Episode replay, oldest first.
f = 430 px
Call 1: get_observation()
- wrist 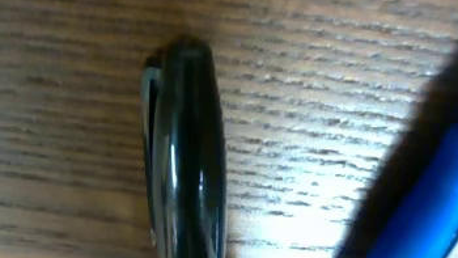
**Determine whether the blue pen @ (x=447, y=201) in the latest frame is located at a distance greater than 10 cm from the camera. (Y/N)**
N

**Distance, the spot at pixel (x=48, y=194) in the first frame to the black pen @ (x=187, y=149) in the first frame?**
distance from the spot at pixel (x=48, y=194) in the first frame to the black pen @ (x=187, y=149) in the first frame is roughly 3.4 cm

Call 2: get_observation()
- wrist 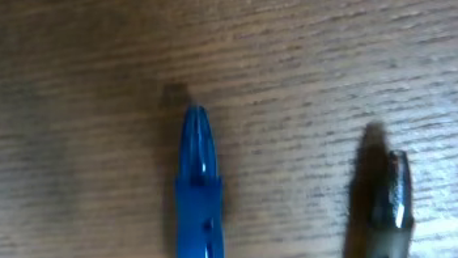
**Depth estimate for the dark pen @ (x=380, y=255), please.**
Relative to the camera, the dark pen @ (x=380, y=255) sits at a depth of 10.8 cm.

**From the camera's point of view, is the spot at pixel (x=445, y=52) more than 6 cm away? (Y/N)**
Y

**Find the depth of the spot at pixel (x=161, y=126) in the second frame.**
The depth of the spot at pixel (x=161, y=126) in the second frame is 9.9 cm.

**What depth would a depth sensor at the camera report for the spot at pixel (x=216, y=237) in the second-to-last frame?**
The spot at pixel (x=216, y=237) in the second-to-last frame appears at a camera distance of 7.4 cm.

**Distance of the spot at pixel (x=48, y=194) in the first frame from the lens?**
The z-distance from the camera to the spot at pixel (x=48, y=194) in the first frame is 8.1 cm.

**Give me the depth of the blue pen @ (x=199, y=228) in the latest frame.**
From the look of it, the blue pen @ (x=199, y=228) in the latest frame is 9.8 cm from the camera.

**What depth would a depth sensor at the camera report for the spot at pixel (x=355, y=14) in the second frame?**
The distance from the camera to the spot at pixel (x=355, y=14) in the second frame is 9.2 cm.

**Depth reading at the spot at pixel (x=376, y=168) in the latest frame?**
From where the picture was taken, the spot at pixel (x=376, y=168) in the latest frame is about 10.6 cm away.

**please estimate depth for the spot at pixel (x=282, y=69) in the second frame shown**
The distance from the camera to the spot at pixel (x=282, y=69) in the second frame shown is 9.5 cm.

